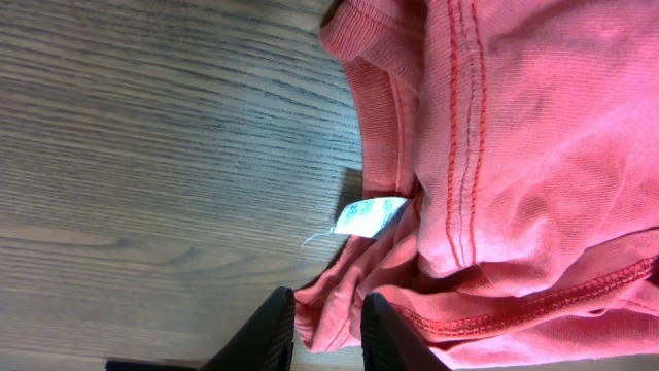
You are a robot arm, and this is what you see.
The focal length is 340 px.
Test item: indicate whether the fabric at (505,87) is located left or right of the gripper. right
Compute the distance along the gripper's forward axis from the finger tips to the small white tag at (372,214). roughly 6 cm
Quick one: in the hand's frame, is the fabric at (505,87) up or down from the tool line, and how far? up 6 cm
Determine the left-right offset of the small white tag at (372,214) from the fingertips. right 2 cm
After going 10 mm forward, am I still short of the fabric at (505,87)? yes
